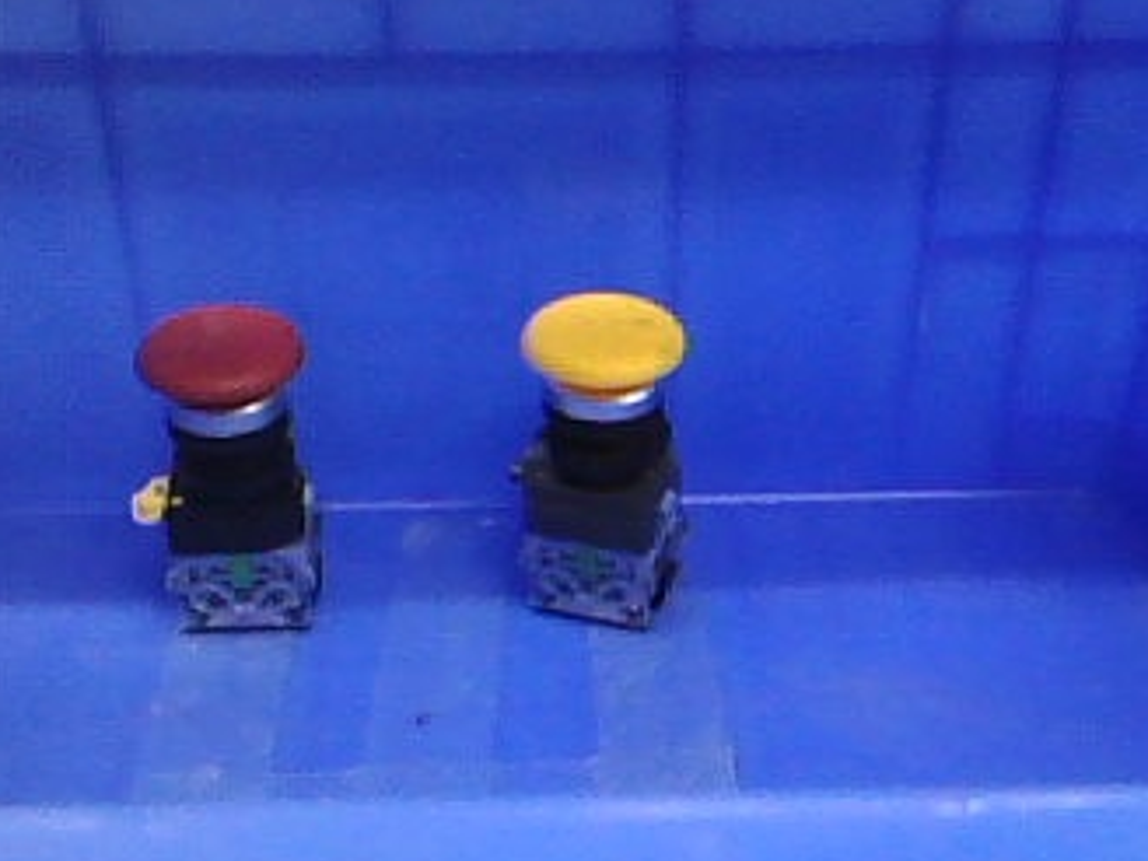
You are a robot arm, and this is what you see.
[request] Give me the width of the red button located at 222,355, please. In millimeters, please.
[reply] 37
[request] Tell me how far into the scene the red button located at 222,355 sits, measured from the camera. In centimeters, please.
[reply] 38.7
